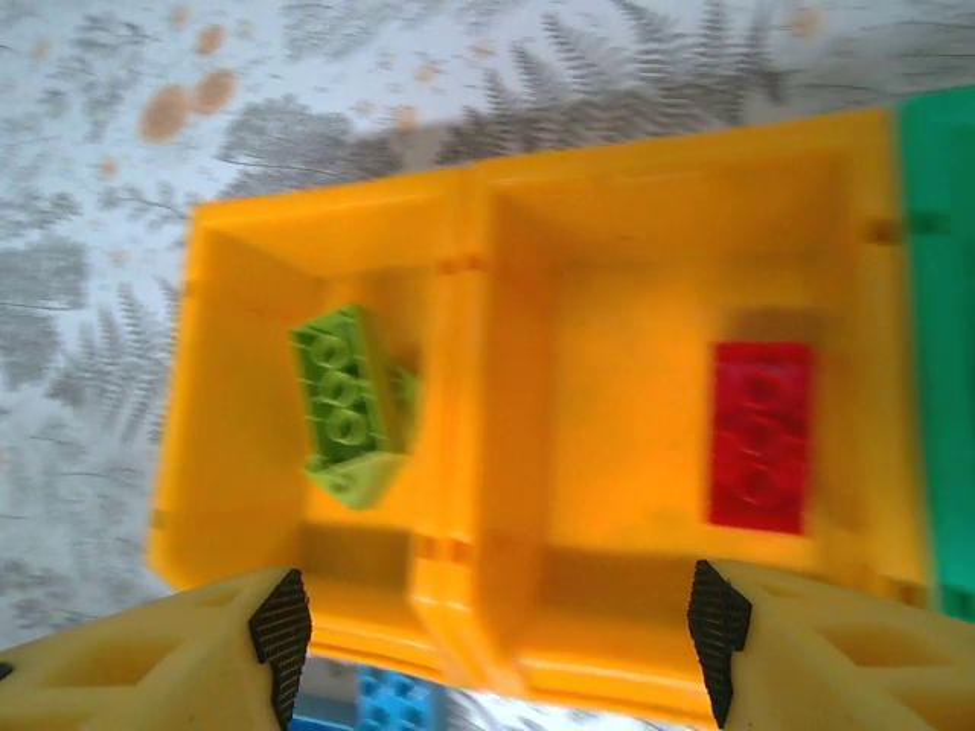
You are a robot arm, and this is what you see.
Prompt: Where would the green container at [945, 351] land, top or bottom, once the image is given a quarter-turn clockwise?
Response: Bottom.

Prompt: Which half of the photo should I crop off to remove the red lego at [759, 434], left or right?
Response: Right.

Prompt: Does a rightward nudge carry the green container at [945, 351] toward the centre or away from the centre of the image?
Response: Away from the centre.

